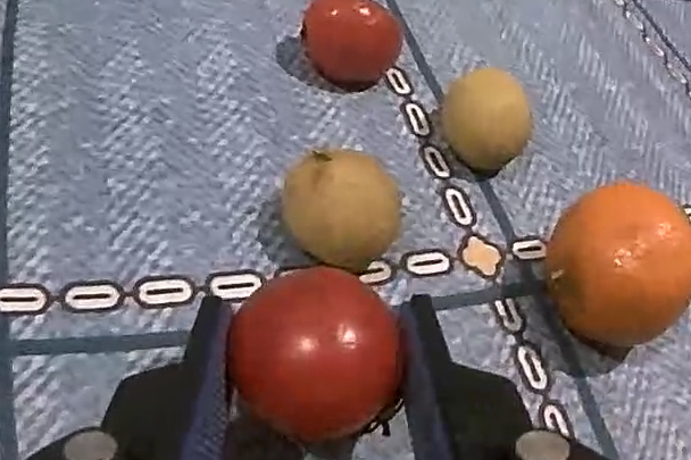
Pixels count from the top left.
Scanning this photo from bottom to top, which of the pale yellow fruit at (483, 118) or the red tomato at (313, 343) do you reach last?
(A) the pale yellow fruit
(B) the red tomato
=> A
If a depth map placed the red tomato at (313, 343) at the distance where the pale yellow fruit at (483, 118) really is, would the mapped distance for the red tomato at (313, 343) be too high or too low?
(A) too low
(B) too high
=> B
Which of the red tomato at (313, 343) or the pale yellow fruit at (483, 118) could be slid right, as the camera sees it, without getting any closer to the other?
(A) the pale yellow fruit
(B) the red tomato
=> A
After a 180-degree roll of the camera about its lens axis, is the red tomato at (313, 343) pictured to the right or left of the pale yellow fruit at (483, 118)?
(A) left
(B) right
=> B
